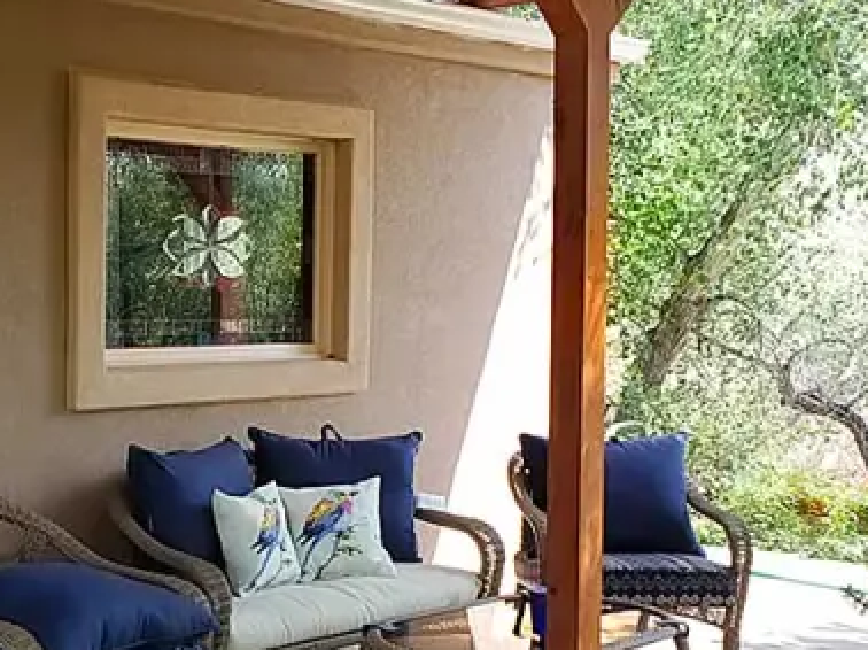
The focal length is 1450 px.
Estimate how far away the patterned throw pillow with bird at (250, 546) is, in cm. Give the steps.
Opposite edges: (219, 490), (246, 594)
Physical size ≈ 33.7 cm
Size in pixels = √((246 − 219)² + (594 − 490)²) = 107 px
Depth = focal length × physical size / size in pixels = 1450 × 33.7 / 107 = 456.7 cm
